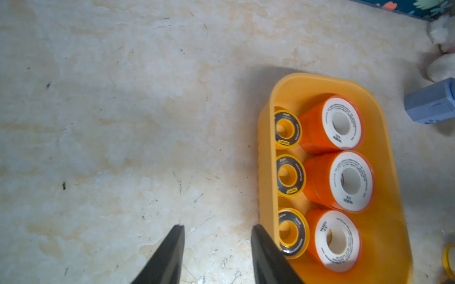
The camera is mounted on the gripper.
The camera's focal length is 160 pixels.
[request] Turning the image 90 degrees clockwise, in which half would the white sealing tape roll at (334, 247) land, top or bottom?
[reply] bottom
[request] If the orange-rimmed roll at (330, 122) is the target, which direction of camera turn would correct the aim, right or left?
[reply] right
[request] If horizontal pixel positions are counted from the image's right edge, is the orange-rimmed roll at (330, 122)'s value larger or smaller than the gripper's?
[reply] smaller
